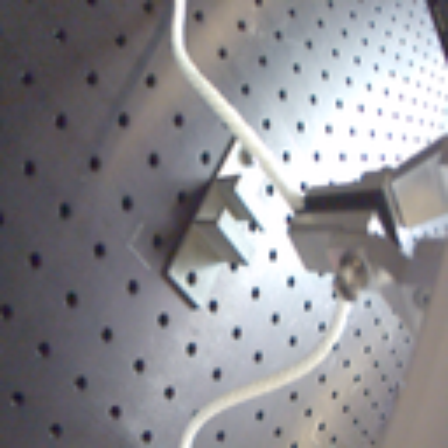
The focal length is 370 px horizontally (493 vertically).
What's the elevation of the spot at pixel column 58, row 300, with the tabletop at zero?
0 mm.
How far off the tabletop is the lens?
190 mm.
